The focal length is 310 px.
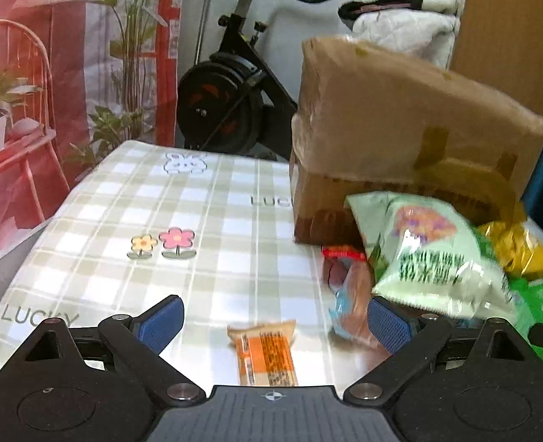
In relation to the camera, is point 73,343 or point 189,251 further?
point 189,251

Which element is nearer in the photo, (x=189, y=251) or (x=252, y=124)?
(x=189, y=251)

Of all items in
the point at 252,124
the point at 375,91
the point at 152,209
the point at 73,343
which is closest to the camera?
the point at 73,343

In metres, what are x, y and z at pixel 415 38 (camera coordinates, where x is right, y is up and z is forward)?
(0.390, 0.501, 0.669)

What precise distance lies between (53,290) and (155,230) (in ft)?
0.46

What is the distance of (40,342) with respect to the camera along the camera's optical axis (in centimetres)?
6.9

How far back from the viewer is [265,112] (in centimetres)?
122.1

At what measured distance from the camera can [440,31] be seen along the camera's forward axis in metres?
0.67

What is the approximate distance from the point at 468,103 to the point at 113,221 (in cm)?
41.5

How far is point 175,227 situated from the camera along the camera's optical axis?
0.35 metres

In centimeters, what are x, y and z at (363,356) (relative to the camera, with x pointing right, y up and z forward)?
(8.1, -12.0, 24.7)

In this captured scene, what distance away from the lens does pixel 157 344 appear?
0.317 ft

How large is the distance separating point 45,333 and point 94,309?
0.20 meters

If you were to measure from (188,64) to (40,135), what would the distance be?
3.063 ft

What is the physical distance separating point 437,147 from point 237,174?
294 millimetres

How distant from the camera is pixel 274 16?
3.892 feet

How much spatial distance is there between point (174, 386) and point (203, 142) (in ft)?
4.65

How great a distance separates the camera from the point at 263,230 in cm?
36.7

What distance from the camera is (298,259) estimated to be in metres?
0.34

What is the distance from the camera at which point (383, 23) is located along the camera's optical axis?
72.5 centimetres

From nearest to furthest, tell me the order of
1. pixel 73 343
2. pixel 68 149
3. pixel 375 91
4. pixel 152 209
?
pixel 73 343 < pixel 375 91 < pixel 152 209 < pixel 68 149

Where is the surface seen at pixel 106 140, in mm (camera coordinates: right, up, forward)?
(-520, 255, 850)

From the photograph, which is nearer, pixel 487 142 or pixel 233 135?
pixel 487 142
